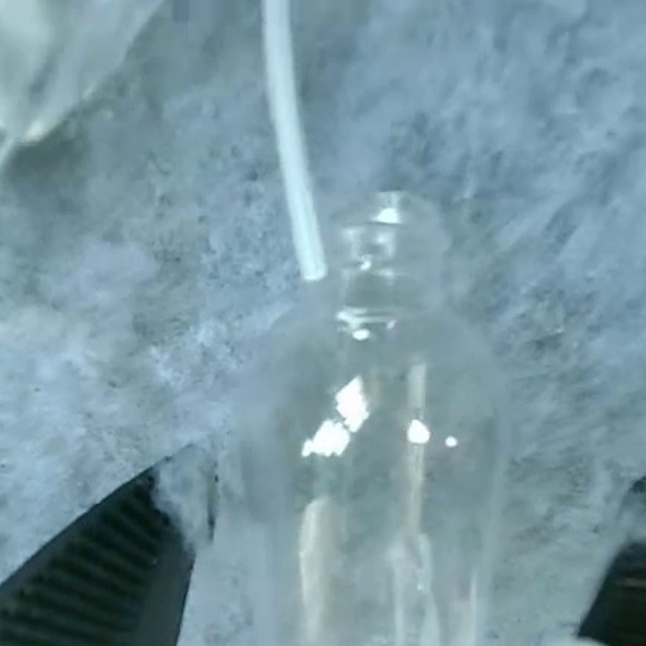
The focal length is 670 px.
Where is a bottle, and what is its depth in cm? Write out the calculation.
Position in the image: (372, 435)
Opposite edges: (239, 456), (504, 456)
Apparent size = 504 - 239 = 265 px
Real size: about 5.2 cm
Distance = focal length * real size / apparent size = 670 * 5.2 / 265 = 13.1 cm
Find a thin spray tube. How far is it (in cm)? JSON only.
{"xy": [279, 45], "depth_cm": 9.8}
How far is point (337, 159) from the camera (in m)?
0.105
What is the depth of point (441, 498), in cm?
12.9
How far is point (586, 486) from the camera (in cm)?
13.7
